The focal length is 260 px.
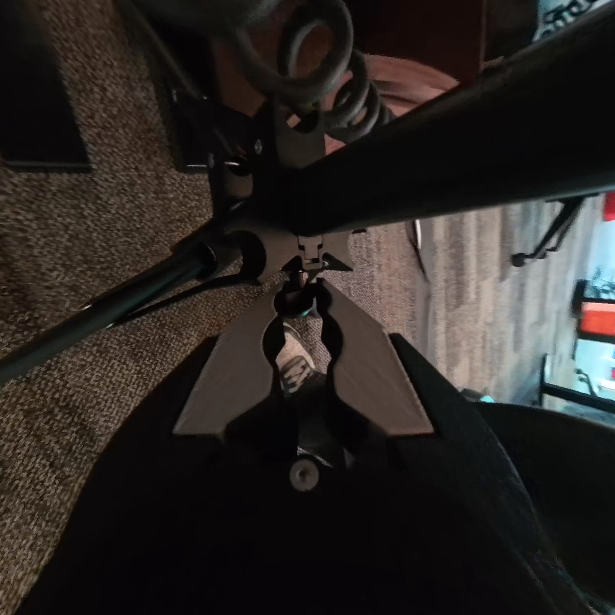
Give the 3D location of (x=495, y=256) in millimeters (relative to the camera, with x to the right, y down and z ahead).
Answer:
(864, -234, 1187)

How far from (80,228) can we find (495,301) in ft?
5.003

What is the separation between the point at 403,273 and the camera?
0.778m

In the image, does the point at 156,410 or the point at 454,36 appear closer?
the point at 156,410

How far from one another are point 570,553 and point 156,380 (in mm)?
574

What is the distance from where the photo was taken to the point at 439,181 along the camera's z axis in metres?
0.061

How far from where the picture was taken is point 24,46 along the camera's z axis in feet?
0.907

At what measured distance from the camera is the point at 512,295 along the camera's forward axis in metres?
1.393

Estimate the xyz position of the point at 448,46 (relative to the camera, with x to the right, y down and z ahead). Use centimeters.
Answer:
(21.3, -39.4, 38.9)

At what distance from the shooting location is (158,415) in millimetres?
67

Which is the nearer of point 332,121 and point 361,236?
point 332,121

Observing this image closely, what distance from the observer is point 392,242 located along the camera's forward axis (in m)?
0.728

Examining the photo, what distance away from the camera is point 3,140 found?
0.908 ft

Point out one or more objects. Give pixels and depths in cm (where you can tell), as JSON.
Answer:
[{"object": "coiled cable", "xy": [319, 66]}, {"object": "small black knob", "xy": [294, 297], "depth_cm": 12.8}, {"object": "thick black pole", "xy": [449, 173], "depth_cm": 5.9}]

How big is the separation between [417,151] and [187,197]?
1.419ft

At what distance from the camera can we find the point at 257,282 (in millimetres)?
112

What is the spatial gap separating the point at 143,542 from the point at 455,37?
60.6 cm

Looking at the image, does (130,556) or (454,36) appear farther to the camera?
(454,36)
